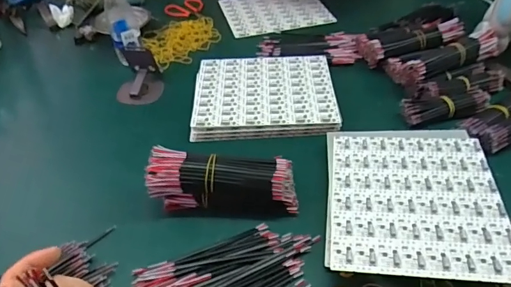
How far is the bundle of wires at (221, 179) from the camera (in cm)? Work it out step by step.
Edges: (144, 176), (295, 191)
Real size ≈ 20.1 cm
Apparent size = sqrt((295 - 144)^2 + (191 - 176)^2) = 152 px
Focal length ≈ 430 px
Distance = focal length * real size / apparent size = 430 * 20.1 / 152 = 56.9 cm
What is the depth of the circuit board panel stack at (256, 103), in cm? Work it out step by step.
Edges: (193, 101), (335, 94)
Real size ≈ 25.7 cm
Apparent size = sqrt((335 - 193)^2 + (101 - 94)^2) = 142 px
Distance = focal length * real size / apparent size = 430 * 25.7 / 142 = 77.8 cm
